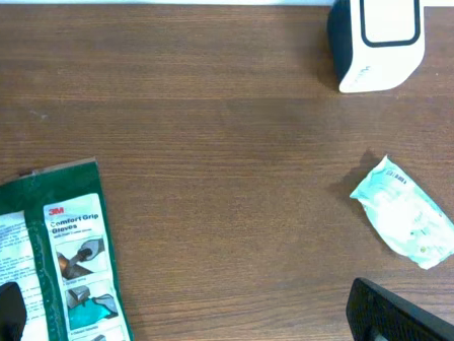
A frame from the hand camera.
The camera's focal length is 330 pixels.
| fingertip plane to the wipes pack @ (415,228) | 239 mm |
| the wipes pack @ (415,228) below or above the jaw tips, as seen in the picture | above |
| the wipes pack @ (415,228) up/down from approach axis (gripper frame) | 137 mm down |
